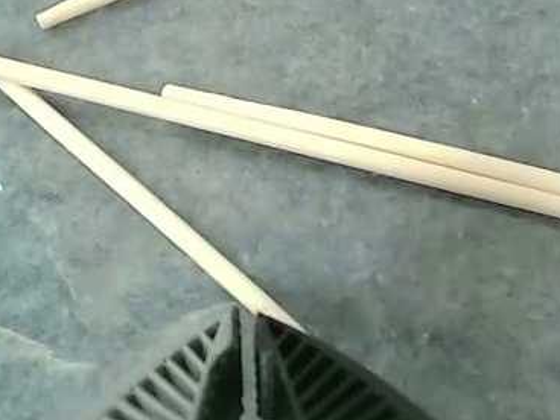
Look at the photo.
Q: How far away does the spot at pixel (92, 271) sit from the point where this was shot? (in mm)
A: Around 170 mm.
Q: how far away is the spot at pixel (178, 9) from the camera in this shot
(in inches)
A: Around 7.8 in.
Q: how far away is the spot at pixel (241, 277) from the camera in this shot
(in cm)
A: Around 16.4 cm.
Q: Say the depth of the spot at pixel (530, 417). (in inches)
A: Around 6.1 in.
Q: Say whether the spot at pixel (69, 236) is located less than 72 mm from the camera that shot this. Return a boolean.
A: False
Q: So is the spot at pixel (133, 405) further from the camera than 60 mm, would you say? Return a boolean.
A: True
